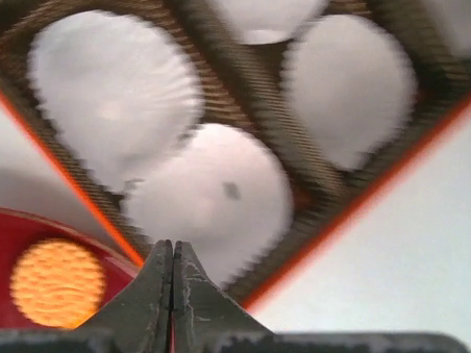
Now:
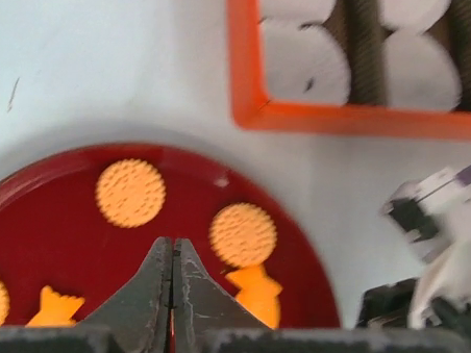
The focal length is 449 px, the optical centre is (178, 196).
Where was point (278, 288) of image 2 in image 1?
hidden
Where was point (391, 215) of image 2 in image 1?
hidden
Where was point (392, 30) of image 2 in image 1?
out of view
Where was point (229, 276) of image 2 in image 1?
hidden
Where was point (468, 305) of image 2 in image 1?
out of view
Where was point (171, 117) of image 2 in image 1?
out of view
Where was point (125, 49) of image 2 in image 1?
out of view
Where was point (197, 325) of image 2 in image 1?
on the gripper
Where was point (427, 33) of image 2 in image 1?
out of view
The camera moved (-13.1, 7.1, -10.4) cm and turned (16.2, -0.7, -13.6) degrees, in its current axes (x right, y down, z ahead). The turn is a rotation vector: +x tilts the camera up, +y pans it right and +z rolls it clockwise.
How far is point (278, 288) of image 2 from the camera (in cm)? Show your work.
Same point in image 1: hidden, so can't triangulate
Estimated depth ≈ 33.7 cm
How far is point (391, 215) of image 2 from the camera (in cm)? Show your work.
Same point in image 1: hidden, so can't triangulate
Estimated depth ≈ 23.0 cm
